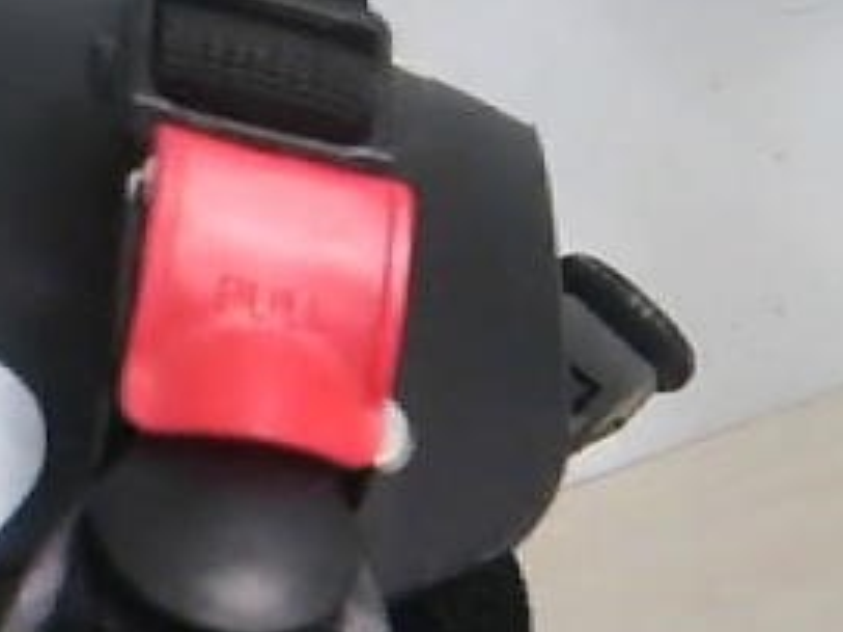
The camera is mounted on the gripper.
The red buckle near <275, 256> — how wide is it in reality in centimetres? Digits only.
2.1
